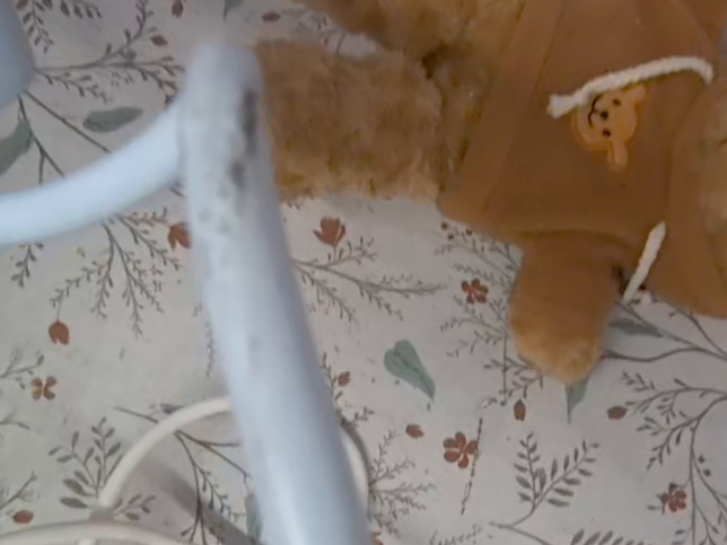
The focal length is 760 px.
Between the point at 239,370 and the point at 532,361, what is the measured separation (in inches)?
12.38

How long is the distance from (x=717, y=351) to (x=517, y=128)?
0.16 metres

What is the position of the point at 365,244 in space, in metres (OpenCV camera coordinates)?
(0.002, -0.011, 0.408)

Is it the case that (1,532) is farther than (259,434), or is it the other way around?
(1,532)

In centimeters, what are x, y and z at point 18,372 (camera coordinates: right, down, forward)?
(-16.1, 4.6, 36.2)

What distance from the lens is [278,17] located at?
18.63 inches

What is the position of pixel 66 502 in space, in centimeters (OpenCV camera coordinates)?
(-13.3, 9.7, 33.5)

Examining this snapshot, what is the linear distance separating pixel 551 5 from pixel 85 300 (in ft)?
0.83

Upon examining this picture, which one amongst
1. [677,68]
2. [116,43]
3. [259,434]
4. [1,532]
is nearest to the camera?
[259,434]

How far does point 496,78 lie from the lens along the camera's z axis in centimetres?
36.0

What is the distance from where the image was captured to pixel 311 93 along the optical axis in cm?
31.3

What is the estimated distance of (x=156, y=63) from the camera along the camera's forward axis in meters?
0.45

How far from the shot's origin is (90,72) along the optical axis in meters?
0.44

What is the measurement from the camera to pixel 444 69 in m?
0.37

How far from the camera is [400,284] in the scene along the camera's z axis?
0.40 meters

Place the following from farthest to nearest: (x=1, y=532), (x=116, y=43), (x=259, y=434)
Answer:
(x=116, y=43), (x=1, y=532), (x=259, y=434)

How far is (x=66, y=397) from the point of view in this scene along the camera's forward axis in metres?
0.36

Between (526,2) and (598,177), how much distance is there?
79 millimetres

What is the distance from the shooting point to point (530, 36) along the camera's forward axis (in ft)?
1.16

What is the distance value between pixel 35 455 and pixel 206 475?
77 mm

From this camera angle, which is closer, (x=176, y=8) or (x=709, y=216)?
(x=709, y=216)

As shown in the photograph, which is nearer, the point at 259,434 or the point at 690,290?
the point at 259,434

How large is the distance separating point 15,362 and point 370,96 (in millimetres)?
202
